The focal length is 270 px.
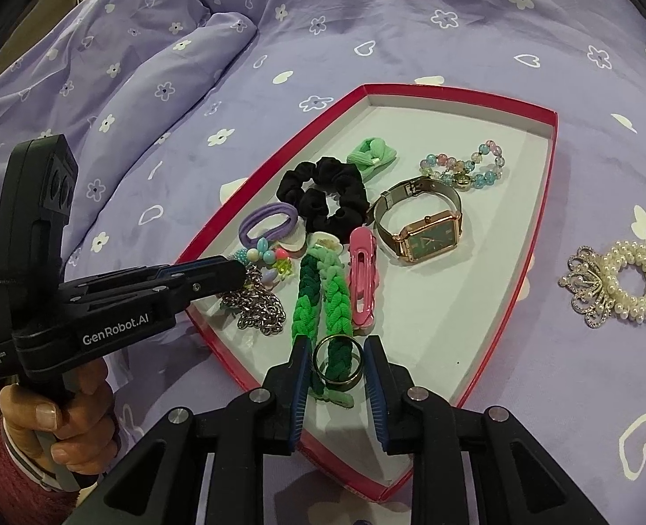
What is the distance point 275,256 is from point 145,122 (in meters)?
0.503

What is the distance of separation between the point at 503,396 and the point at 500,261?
74 mm

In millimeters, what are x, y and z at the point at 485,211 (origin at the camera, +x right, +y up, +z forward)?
(103, 34, 151)

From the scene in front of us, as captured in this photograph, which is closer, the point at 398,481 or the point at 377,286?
the point at 398,481

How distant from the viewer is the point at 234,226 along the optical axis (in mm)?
225

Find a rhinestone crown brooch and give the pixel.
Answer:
(587, 288)

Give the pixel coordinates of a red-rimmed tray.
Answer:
(545, 182)

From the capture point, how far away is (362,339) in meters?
0.135

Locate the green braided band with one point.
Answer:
(329, 295)

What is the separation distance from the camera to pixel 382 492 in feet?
0.233

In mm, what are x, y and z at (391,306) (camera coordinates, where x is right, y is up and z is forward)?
(36, -23, 141)

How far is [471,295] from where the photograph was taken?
12.7 cm

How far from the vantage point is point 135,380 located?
0.165 metres

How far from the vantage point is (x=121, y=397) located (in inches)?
6.30

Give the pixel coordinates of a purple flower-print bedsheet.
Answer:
(284, 36)

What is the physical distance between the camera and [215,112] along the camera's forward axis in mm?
412

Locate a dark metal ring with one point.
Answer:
[338, 365]

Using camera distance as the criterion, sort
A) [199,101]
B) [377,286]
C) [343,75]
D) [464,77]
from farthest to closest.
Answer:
[199,101] > [343,75] > [464,77] > [377,286]

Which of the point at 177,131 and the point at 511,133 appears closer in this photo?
the point at 511,133

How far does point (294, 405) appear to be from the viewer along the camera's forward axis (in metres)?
0.077

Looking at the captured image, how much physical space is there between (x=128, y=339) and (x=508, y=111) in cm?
31.5

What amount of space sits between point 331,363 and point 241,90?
0.497 metres
